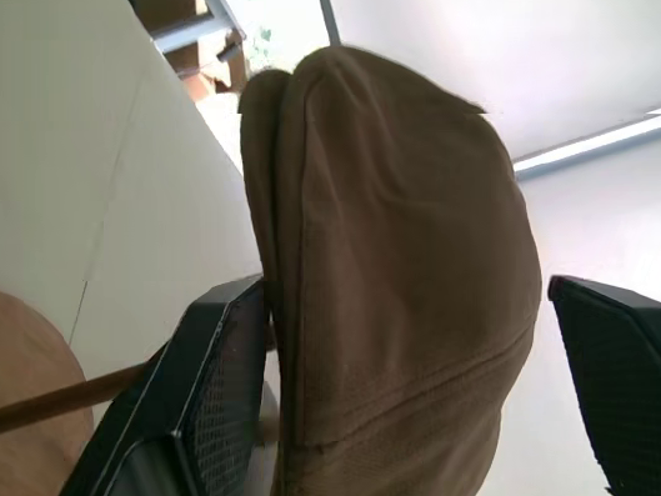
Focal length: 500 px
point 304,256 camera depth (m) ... 0.091
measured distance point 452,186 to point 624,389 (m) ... 0.079
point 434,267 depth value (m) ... 0.124
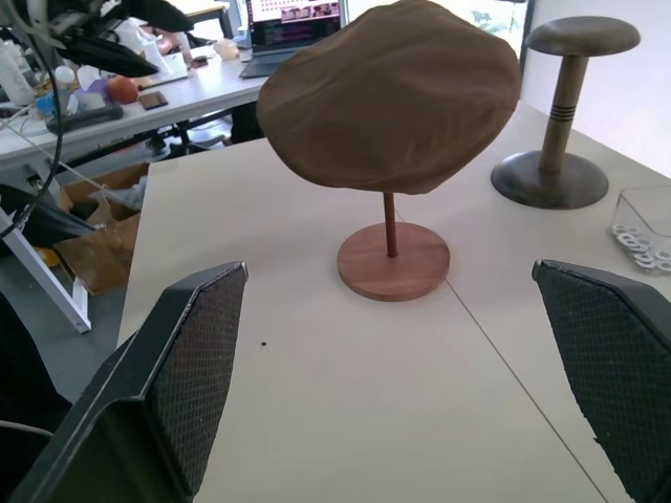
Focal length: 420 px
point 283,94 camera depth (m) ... 0.387
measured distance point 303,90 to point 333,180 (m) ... 0.091
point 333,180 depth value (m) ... 0.366
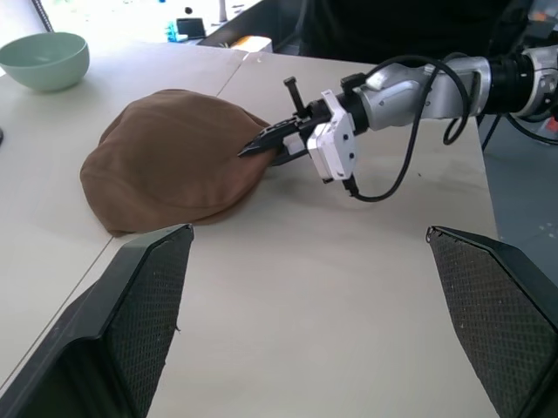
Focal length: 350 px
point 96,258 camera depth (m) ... 0.346
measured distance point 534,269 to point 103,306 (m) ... 0.083
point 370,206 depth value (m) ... 0.380
